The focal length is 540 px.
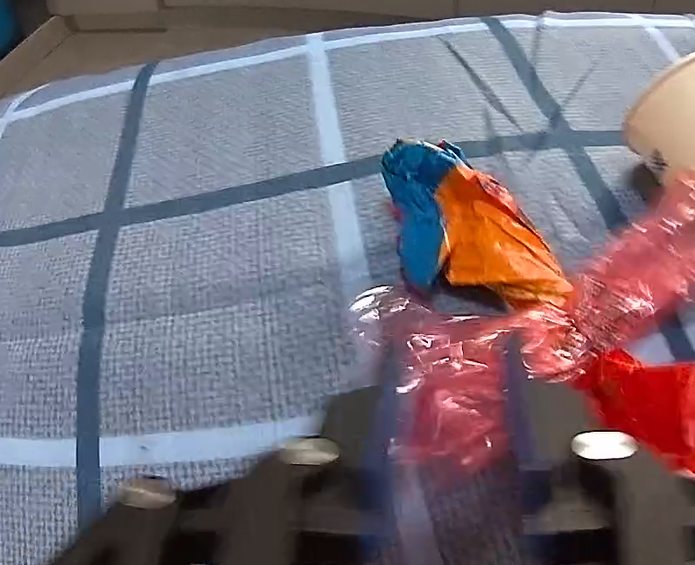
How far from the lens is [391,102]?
9.69 inches

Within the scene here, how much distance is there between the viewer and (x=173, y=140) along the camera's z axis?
25.1cm

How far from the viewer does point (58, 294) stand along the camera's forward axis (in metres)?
0.205

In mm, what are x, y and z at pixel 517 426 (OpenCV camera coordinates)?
(28, 25, 87)

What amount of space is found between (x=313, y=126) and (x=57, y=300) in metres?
0.140

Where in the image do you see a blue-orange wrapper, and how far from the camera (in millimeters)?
[462,227], 164 millimeters

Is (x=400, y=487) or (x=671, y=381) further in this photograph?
(x=400, y=487)

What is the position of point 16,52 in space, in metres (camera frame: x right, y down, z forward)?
(-1.074, -0.651, 1.335)

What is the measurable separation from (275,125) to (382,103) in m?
0.053

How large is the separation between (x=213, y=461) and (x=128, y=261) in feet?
0.307

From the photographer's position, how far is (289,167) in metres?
0.230

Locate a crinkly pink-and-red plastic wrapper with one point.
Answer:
[453,410]

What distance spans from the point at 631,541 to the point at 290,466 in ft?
0.167

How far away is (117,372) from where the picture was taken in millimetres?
182

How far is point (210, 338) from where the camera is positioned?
0.186 m

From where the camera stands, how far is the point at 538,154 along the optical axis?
0.216 metres

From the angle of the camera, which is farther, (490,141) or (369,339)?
(490,141)

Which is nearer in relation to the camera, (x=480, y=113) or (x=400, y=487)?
(x=400, y=487)

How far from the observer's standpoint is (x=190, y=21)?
131.9cm

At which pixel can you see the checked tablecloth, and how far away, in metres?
(18, 297), 0.207 metres
